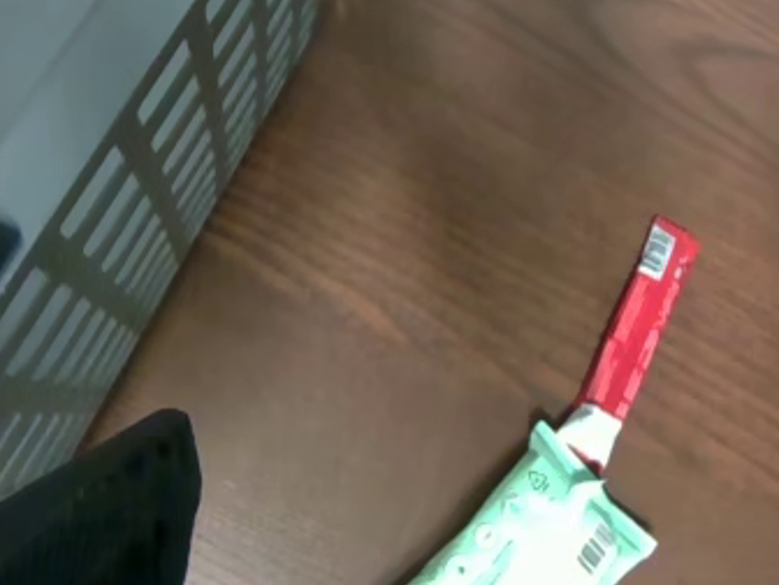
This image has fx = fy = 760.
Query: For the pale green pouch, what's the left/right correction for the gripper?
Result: Right by 2.7 cm
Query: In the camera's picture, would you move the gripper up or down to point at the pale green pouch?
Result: Down
